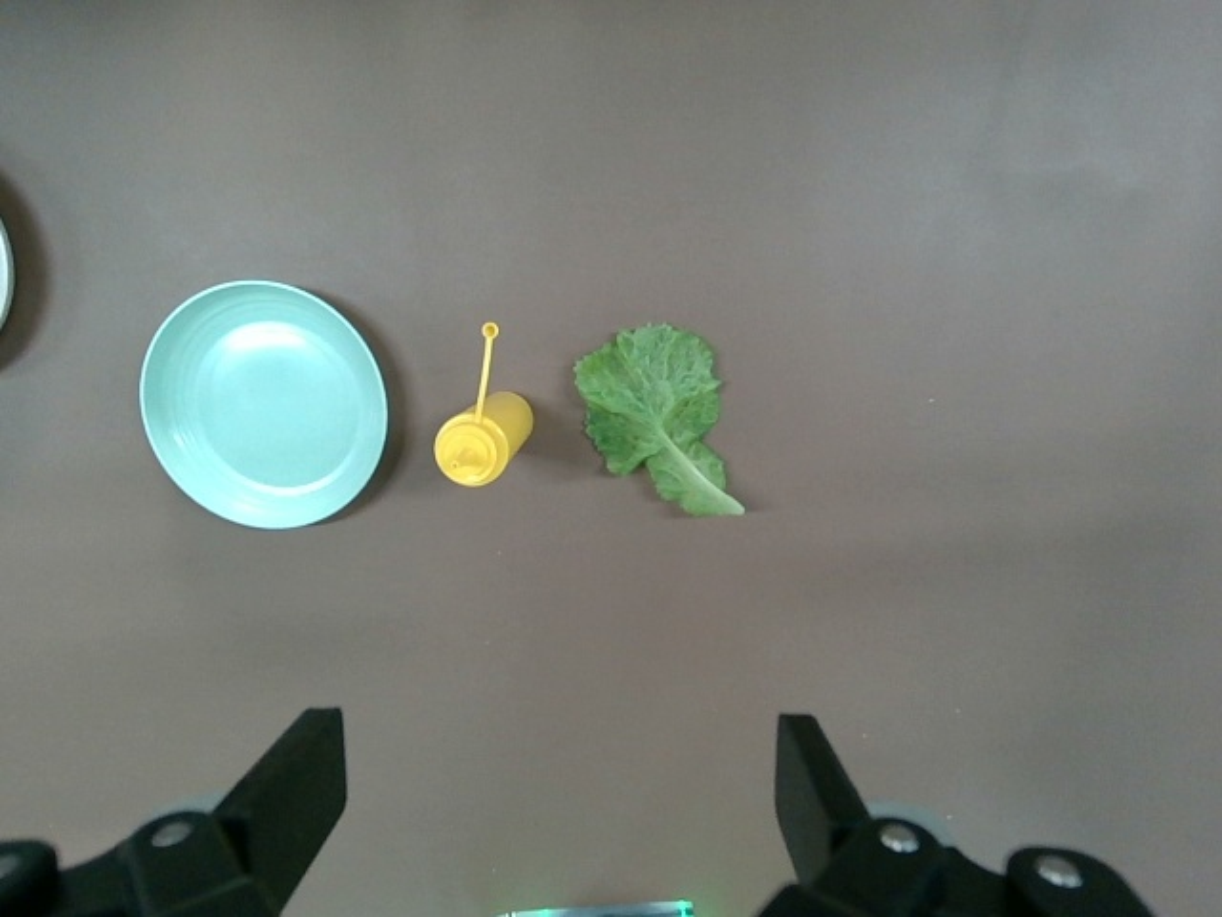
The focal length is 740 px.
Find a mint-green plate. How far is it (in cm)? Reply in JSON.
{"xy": [260, 386], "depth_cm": 60.3}
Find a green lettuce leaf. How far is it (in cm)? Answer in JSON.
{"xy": [646, 386], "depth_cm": 58.9}
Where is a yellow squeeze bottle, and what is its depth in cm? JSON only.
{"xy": [482, 438], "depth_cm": 46.2}
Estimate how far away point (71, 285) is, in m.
0.594
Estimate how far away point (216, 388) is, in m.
0.602
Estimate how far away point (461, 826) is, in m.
0.687
